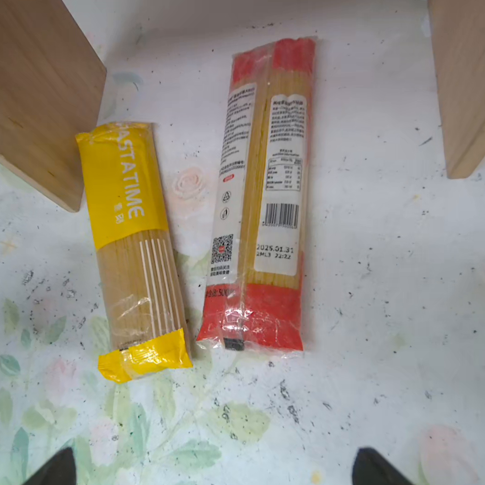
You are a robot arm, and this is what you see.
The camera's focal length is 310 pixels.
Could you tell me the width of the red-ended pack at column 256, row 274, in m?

0.079 m

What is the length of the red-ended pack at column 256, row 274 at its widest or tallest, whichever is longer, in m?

0.279 m

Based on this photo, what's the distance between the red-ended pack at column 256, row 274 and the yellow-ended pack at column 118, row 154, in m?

0.202 m

